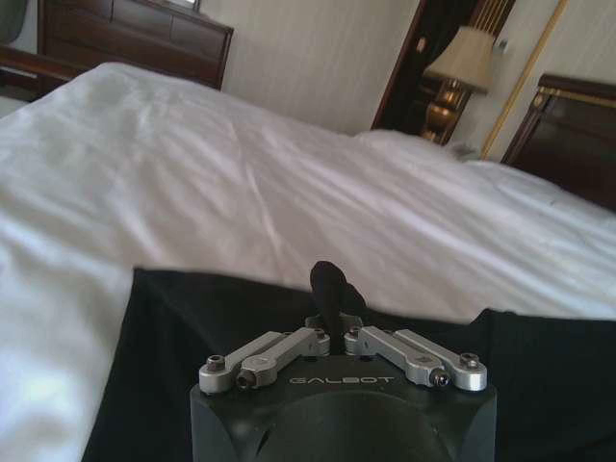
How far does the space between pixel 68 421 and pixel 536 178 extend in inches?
86.22

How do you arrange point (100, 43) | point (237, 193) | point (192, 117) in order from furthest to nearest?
1. point (100, 43)
2. point (192, 117)
3. point (237, 193)

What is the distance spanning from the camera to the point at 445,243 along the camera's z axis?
75.8 cm

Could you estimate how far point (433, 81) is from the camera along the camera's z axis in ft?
11.742

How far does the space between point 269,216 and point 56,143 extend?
340 mm

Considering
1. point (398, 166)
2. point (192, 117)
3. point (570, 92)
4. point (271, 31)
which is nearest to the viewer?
point (192, 117)

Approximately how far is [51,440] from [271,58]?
11.393ft

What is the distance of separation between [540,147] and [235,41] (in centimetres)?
242.4

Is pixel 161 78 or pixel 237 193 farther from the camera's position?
pixel 161 78

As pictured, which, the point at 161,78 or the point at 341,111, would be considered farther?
the point at 341,111

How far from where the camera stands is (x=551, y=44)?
2.125 metres

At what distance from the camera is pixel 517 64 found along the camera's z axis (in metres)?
2.307

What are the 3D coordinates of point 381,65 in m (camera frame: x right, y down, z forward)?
(0.675, -1.611, 3.569)

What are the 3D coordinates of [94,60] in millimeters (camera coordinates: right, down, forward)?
(-1435, -1178, 2511)

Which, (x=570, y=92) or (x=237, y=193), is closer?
(x=237, y=193)

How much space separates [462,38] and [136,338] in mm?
2590

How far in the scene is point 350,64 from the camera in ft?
11.403

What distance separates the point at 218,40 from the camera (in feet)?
8.726

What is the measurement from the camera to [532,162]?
2.125 meters

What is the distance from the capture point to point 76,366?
249 millimetres

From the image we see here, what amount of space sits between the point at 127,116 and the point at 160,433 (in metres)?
0.777

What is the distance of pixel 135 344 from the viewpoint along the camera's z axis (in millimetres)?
278

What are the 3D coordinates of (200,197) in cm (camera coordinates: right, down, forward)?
(-16.2, -5.8, 56.2)
